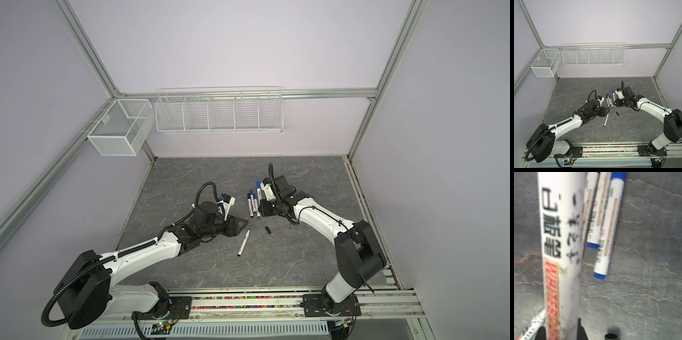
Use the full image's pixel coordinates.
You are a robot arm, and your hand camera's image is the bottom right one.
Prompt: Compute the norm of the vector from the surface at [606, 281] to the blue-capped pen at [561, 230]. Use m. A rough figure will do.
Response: 0.16 metres.

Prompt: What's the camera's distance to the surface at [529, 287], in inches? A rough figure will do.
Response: 9 inches.

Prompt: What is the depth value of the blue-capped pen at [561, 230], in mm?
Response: 47 millimetres.

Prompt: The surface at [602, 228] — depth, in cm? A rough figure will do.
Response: 19 centimetres.

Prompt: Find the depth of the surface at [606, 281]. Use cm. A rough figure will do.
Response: 20 centimetres.

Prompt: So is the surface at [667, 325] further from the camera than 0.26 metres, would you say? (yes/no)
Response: No.

